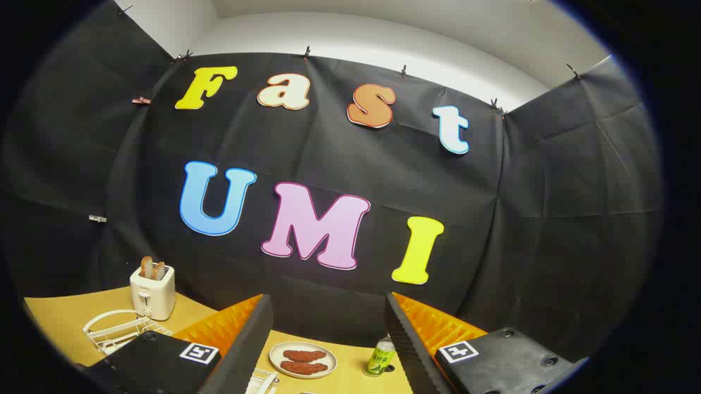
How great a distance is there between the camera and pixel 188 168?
30.42 inches

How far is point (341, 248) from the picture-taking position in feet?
2.587

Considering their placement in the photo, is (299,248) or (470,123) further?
(470,123)

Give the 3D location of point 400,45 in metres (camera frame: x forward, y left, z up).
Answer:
(1.065, -0.320, 1.041)

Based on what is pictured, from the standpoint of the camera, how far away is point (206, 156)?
0.793 meters

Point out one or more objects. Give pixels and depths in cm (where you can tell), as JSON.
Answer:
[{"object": "white toaster", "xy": [152, 293], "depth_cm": 40.5}, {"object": "round plate", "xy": [303, 360], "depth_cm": 48.3}, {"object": "green can", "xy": [380, 357], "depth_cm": 45.1}, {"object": "white wire dish rack", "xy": [116, 330]}]

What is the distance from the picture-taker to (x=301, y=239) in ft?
2.558

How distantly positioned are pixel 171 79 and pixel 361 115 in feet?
3.694

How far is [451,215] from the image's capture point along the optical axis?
2.832 feet

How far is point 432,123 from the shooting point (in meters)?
0.933

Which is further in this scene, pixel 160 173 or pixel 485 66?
pixel 485 66

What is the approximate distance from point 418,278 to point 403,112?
0.784 meters

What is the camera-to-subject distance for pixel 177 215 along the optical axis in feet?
2.425

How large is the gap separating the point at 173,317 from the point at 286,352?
15.91 inches

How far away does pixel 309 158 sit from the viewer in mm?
837

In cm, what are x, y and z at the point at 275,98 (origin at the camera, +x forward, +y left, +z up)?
(87.4, 31.3, 49.2)

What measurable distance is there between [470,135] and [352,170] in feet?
1.975
